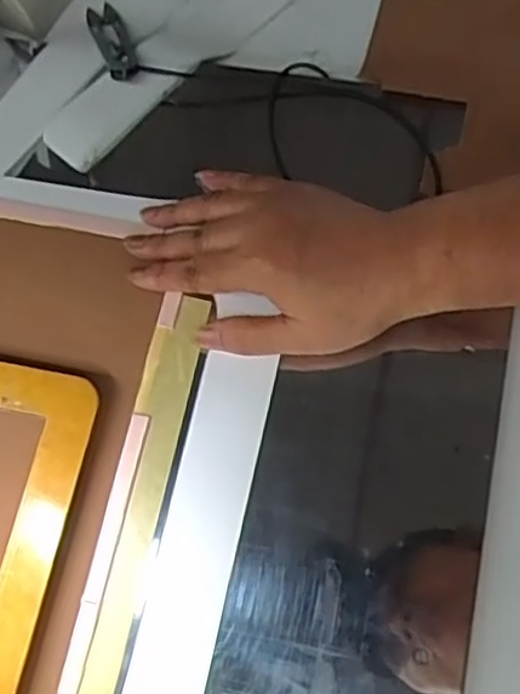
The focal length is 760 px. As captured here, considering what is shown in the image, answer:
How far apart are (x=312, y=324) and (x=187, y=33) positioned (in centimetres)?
24.3

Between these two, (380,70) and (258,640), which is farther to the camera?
(380,70)

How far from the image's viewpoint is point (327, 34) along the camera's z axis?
0.54m

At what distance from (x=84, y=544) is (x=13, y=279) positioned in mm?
163

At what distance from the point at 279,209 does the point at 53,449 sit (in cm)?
17.3

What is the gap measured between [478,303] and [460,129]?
14.4cm

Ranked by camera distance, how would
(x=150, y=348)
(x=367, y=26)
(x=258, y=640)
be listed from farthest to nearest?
(x=367, y=26)
(x=150, y=348)
(x=258, y=640)

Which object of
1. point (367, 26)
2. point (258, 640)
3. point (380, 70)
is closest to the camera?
point (258, 640)

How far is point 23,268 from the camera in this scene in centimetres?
45.4

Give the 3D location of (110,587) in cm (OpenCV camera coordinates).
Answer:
(-7.7, 12.5, 38.7)

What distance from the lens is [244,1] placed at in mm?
545

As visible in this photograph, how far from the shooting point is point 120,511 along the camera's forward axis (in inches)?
15.57

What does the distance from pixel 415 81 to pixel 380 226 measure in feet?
0.41

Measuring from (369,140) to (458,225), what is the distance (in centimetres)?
14.0

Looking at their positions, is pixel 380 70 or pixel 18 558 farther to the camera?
pixel 380 70

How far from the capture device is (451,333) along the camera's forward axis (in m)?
0.44

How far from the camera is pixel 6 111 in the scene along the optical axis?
1.621 feet

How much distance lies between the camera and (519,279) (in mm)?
384

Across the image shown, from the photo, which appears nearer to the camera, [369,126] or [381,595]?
[381,595]

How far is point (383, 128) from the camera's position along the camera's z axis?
0.49m

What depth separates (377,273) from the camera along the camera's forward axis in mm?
391

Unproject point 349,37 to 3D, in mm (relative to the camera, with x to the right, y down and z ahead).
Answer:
(63, -217, 545)

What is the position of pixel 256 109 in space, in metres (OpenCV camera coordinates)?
(-0.002, -0.154, 0.504)
